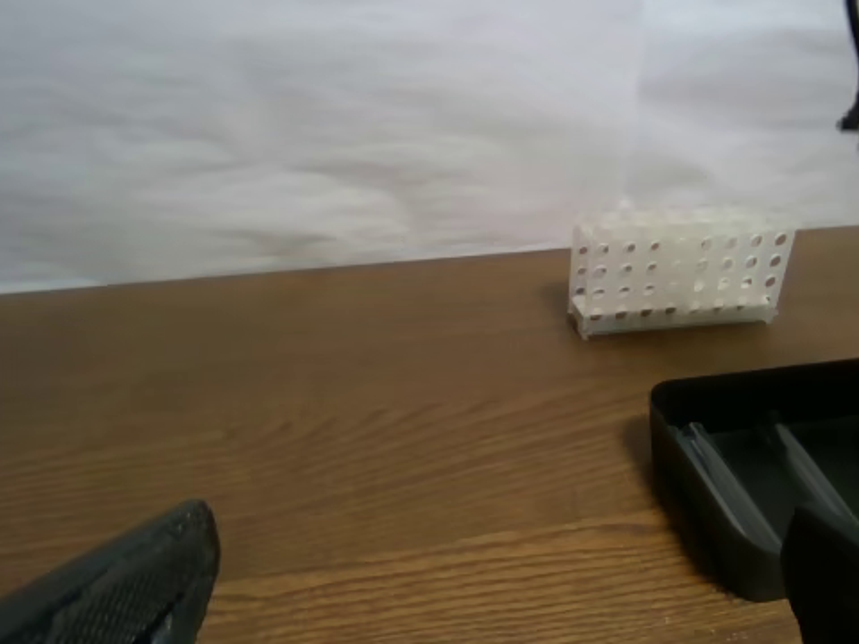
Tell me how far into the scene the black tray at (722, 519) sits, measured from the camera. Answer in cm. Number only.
27.7
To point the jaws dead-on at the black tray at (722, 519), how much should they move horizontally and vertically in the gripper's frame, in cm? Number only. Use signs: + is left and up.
(-10.4, -13.3)
